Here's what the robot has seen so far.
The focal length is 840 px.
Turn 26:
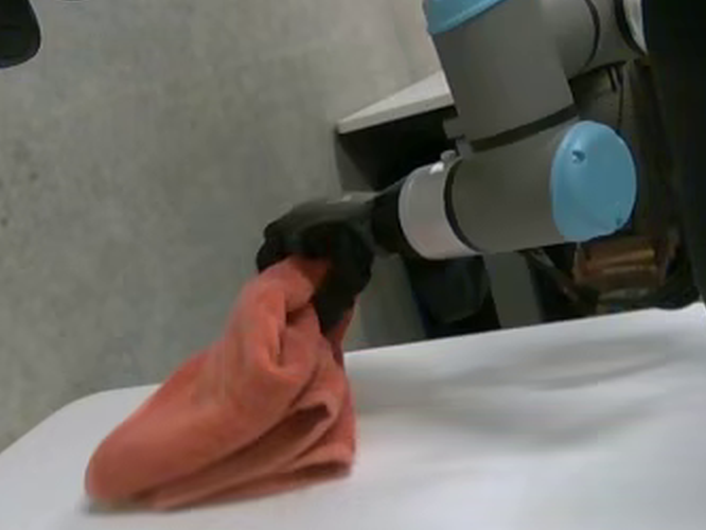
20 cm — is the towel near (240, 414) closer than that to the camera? No.
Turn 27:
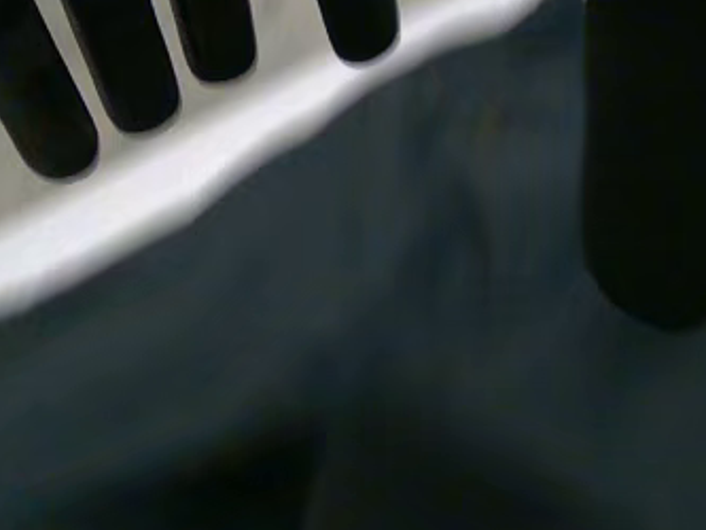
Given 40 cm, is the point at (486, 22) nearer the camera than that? No.
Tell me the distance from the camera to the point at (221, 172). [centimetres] 60.8 cm.
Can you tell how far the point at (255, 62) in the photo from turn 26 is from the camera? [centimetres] 149.2 cm.
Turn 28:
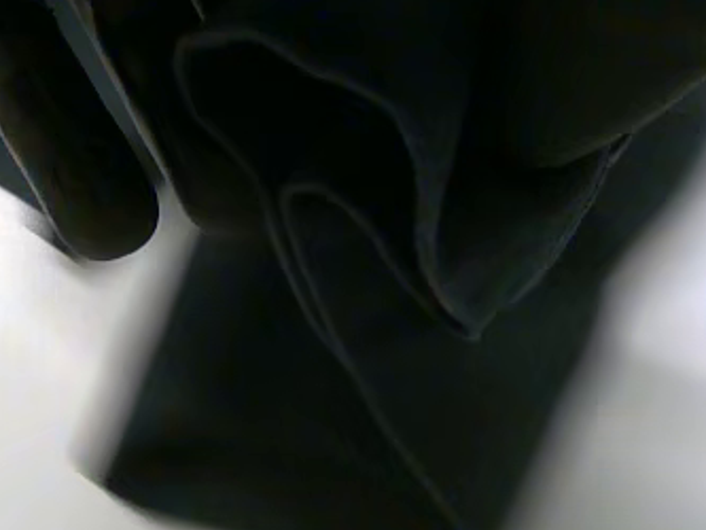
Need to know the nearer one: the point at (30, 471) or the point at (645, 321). The point at (645, 321).
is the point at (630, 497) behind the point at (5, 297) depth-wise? No.
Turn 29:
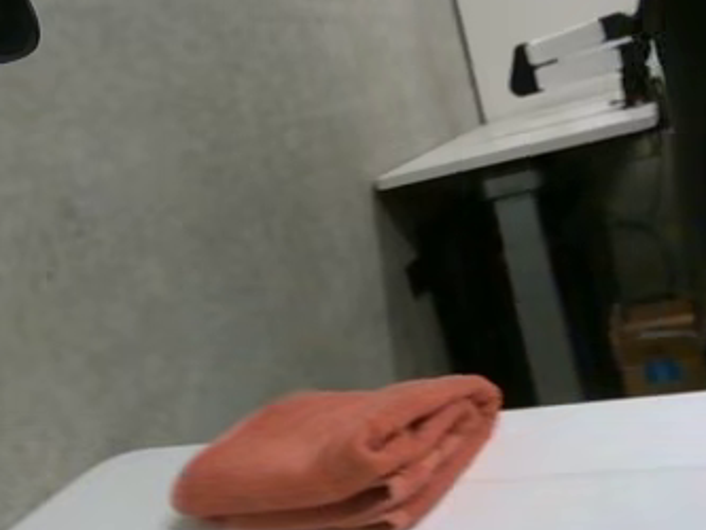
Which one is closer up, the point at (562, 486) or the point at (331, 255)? The point at (562, 486).
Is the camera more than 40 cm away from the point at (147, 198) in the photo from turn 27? Yes.
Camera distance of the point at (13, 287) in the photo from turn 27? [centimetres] 55.7 cm.
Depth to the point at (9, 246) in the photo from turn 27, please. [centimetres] 62.6 cm.
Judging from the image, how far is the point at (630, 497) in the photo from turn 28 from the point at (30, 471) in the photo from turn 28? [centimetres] 22.2 cm.
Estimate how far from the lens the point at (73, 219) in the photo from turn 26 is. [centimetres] 97.6 cm.
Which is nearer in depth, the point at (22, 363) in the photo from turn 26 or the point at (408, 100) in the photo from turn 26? The point at (22, 363) in the photo from turn 26.
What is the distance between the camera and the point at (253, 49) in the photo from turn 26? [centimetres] 149.1 cm.
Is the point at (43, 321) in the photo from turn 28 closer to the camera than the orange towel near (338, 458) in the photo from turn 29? Yes.
